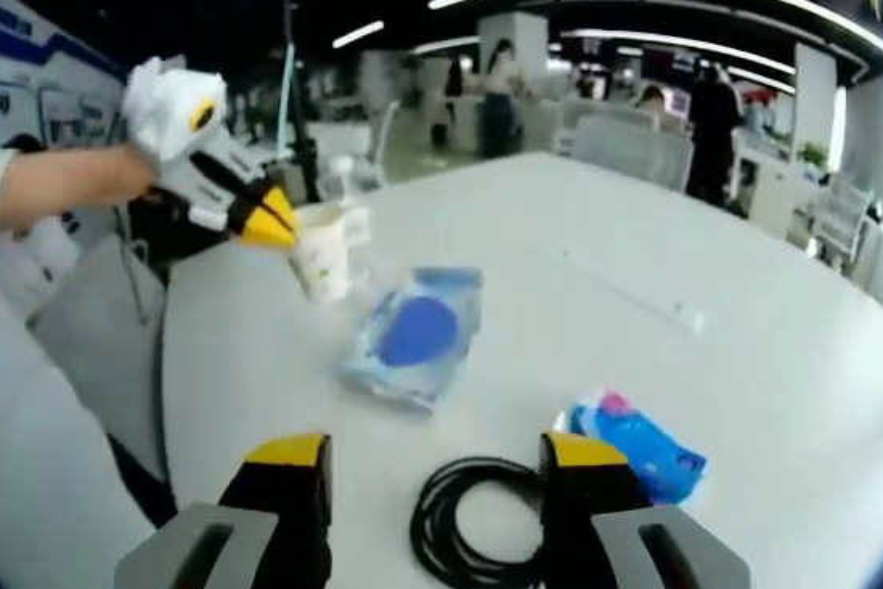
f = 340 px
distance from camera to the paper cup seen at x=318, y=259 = 305 millimetres
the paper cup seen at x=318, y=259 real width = 56 millimetres
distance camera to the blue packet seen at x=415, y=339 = 364 millimetres
